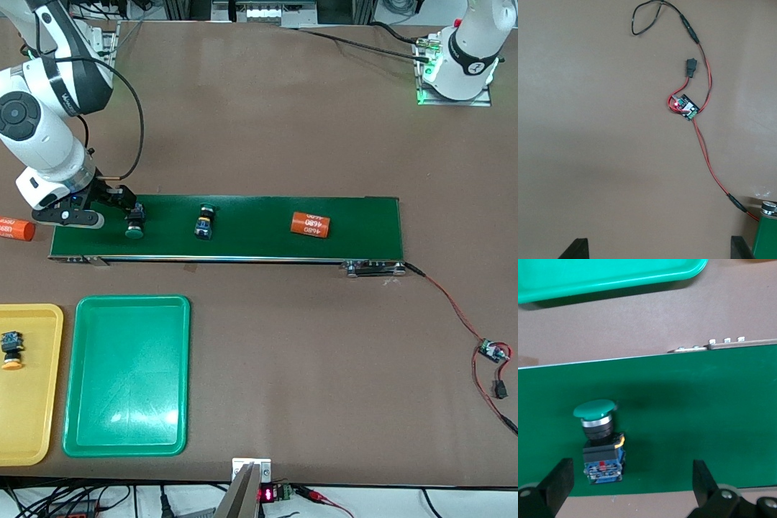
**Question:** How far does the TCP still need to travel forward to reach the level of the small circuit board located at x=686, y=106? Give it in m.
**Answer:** Roughly 0.36 meters.

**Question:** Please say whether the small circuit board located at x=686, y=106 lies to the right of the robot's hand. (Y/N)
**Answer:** Y.

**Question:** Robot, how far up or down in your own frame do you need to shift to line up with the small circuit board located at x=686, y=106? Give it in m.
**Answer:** 0.13 meters up.

